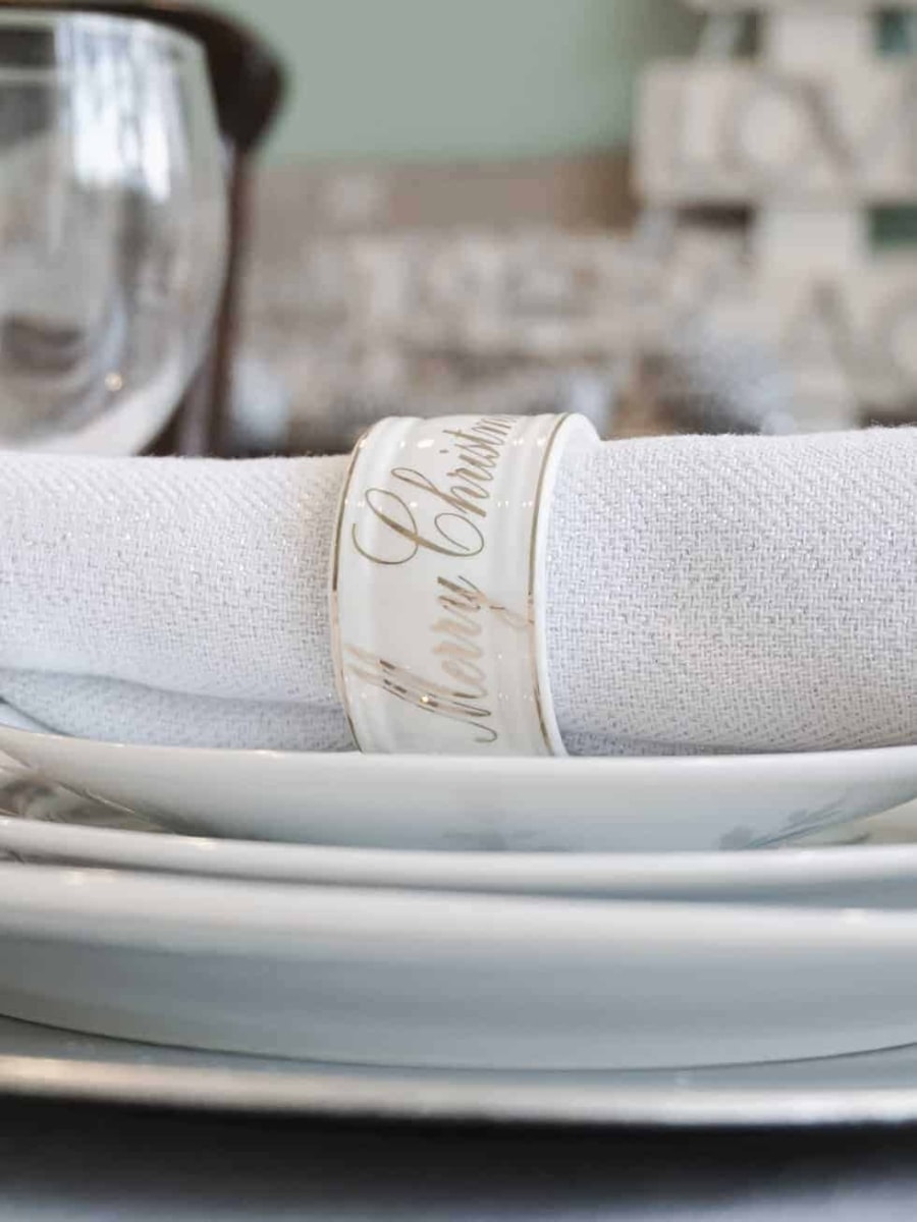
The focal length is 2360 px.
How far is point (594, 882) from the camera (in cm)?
27.1
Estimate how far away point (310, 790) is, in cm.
29.2
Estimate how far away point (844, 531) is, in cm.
32.4
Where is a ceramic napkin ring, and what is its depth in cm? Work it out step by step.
Pixel: (447, 585)
Opposite edges: (433, 753), (463, 415)
Size in pixels = √((463 - 433)² + (753 - 415)²) = 339 px
Real size ≈ 4.7 cm
Distance = focal length · real size / size in pixels = 2360 · 4.7 / 339 = 32.7 cm
